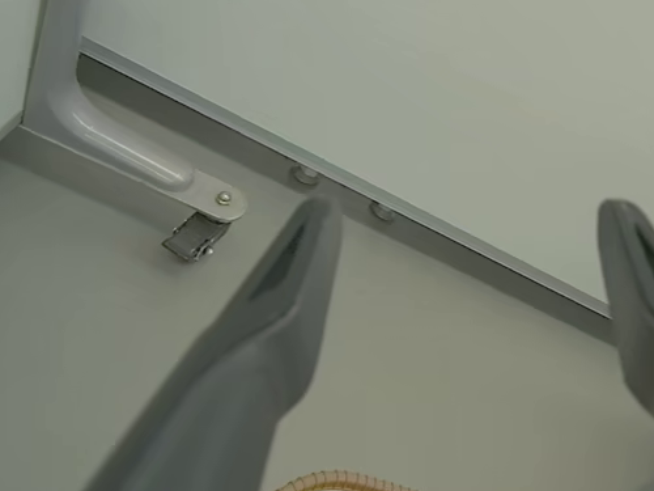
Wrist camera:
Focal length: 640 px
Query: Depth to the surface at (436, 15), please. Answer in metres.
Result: 0.587
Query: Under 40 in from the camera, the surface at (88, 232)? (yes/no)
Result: yes
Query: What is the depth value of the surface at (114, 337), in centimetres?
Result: 61.3
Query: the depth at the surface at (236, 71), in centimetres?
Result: 68.5
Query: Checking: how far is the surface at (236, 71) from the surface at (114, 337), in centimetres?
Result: 28.8
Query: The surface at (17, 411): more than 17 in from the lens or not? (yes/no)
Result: yes
